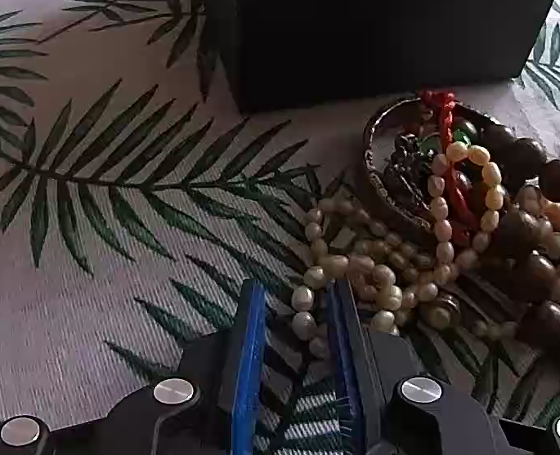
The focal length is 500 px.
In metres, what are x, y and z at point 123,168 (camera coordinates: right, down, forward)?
(-0.051, -0.018, 0.158)

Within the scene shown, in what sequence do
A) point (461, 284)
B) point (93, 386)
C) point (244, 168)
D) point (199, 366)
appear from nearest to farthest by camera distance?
point (199, 366), point (93, 386), point (461, 284), point (244, 168)

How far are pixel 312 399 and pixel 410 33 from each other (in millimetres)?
121

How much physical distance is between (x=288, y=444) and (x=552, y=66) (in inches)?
8.11

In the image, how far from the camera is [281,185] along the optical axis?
0.159m

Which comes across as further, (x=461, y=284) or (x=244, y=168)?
(x=244, y=168)

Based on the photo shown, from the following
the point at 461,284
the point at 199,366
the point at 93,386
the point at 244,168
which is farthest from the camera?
the point at 244,168

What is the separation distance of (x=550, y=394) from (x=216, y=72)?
6.38 inches

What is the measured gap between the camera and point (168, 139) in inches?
6.56

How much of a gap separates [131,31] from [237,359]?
0.164 m

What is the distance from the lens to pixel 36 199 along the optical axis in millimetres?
149

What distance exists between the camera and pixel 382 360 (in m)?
0.092

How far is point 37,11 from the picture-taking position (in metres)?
0.209

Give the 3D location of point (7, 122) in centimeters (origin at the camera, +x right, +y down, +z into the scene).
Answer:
(-10.3, -3.7, 16.7)

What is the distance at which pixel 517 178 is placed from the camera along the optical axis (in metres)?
0.144

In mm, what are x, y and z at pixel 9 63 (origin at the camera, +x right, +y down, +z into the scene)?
(-118, -67, 186)

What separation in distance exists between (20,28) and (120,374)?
17.2cm

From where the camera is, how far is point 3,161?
0.513 feet

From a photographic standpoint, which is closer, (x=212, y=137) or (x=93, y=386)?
(x=93, y=386)

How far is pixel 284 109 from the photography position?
17.8cm

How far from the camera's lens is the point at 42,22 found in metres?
0.203

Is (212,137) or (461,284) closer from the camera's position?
(461,284)
